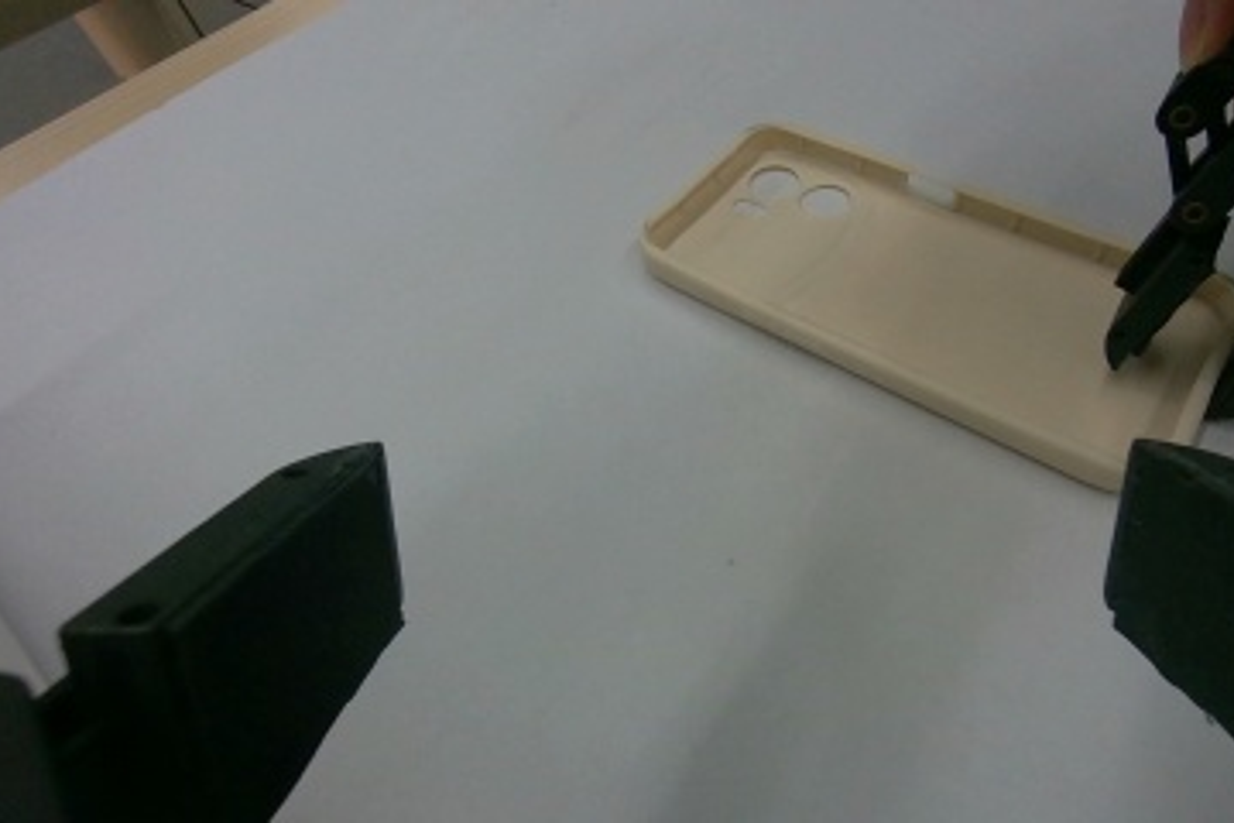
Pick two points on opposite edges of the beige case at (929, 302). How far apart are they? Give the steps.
Actual size: about 17.1 cm
Edge pixels: (666, 211), (1207, 398)
Apparent size = sqrt((1207 - 666)^2 + (398 - 211)^2) = 572 px
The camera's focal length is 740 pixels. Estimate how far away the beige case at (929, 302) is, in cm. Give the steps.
Distance from the camera = focal length * actual size / apparent size = 740 * 17.1 / 572 = 22.1 cm
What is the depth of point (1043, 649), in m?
0.163
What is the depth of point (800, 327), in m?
0.218
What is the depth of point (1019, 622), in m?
0.167
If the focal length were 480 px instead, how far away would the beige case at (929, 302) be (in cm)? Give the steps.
Distance from the camera = focal length * actual size / apparent size = 480 * 17.1 / 572 = 14.3 cm
